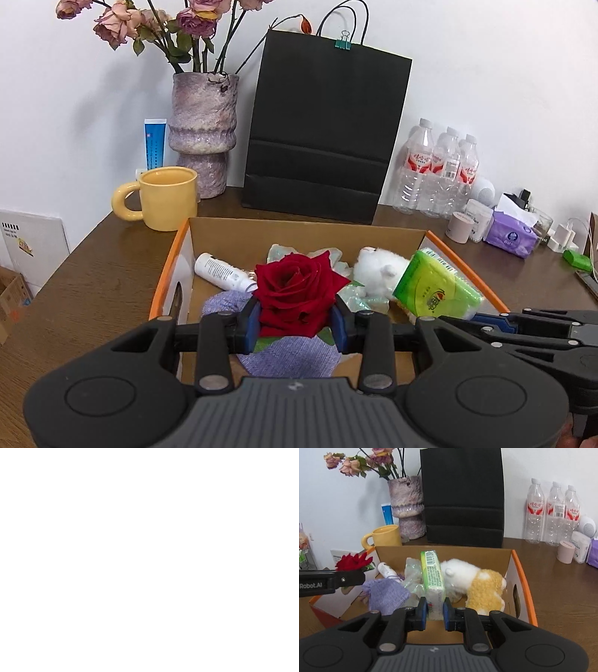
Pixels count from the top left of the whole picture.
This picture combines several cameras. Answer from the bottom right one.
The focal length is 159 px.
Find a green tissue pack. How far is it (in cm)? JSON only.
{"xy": [432, 578], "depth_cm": 13.5}
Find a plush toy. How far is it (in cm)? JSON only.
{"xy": [477, 582], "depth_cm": 23.8}
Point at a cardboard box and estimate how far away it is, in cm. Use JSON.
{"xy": [523, 580], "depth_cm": 20.2}
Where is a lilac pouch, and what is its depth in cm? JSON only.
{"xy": [387, 594], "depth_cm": 25.4}
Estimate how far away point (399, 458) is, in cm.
51.3
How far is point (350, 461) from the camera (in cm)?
39.1
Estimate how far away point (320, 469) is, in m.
0.751
